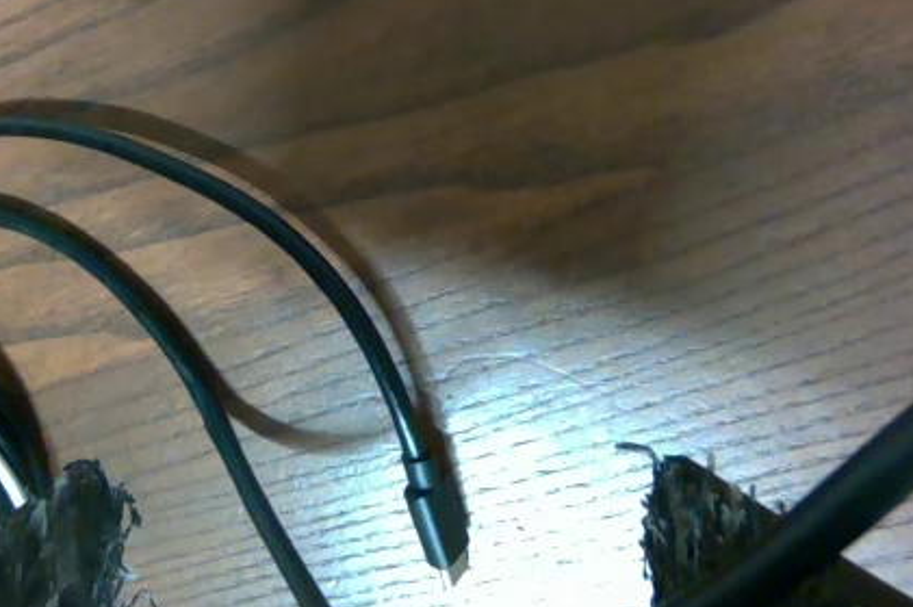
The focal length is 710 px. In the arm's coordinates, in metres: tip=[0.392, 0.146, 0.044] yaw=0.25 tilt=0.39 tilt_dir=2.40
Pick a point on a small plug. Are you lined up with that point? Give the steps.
Small plug: at (430, 495)
Going straight down, the gripper lands at: (422, 423)
Offset right in the image ≈ 0.002 m
Offset up in the image ≈ -0.014 m
Image right, in the arm's axes = (cos(yaw), sin(yaw)) = (cos(0.25), sin(0.25)) = (0.969, 0.247)
Image up, in the arm's axes = (-sin(yaw), cos(yaw)) = (-0.247, 0.969)
Move = offset right * image right + offset up * image up = 0.002 * (0.969, 0.247) + (-0.014) * (-0.247, 0.969) = (0.005, -0.013) m
Goal = tip + move = (0.392, 0.146) + (0.005, -0.013) = (0.397, 0.133) m
Distance to move = sqrt(0.005^2 + (-0.013)^2) = 0.014 m
Lined up (within 0.02 m)? 0.014 < 0.02, so yes
